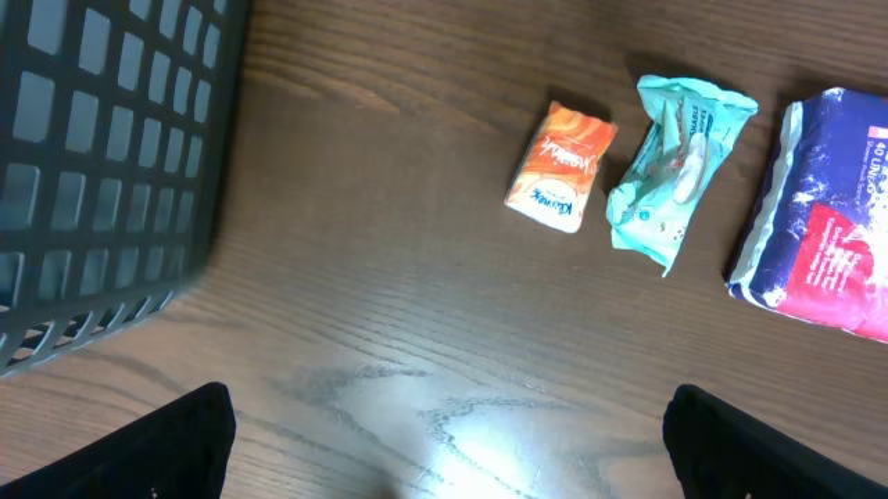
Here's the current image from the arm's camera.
Question: From this photo, how wide is the little orange packet at pixel (550,191) in millimetres?
Answer: 45 mm

Question: How long is the little orange packet at pixel (550,191), as best you can tell in millimetres?
Answer: 73 mm

Question: What distance is there between the little orange packet at pixel (550,191) and the teal wrapper packet at pixel (698,112) in millimetres?
Answer: 100 mm

